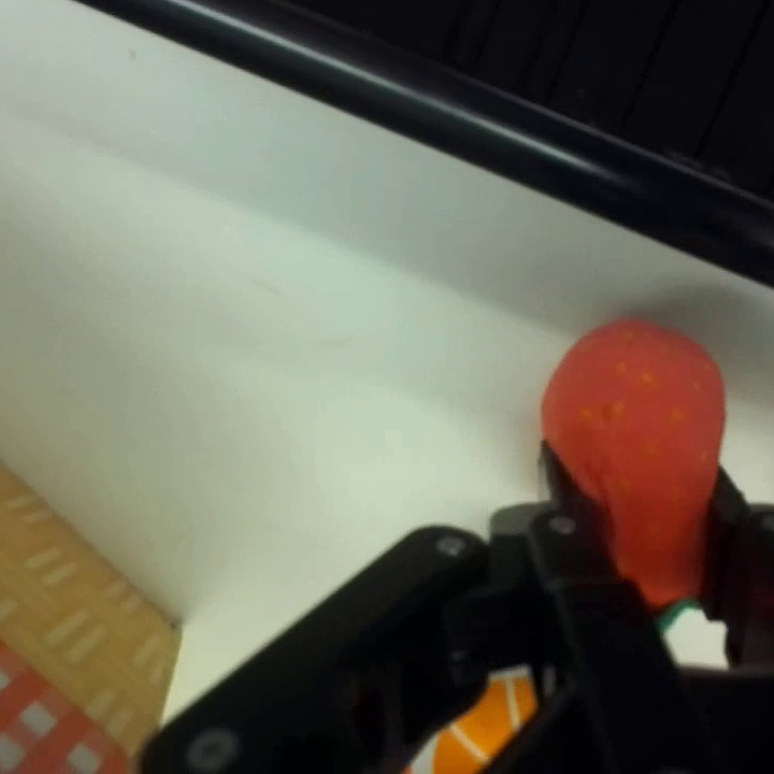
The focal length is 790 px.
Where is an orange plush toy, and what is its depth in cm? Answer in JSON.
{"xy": [638, 377], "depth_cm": 15.2}
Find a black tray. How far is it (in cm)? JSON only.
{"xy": [525, 145], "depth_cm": 14.9}
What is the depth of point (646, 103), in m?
0.172
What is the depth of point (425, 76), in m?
0.150
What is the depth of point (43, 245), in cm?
19.0
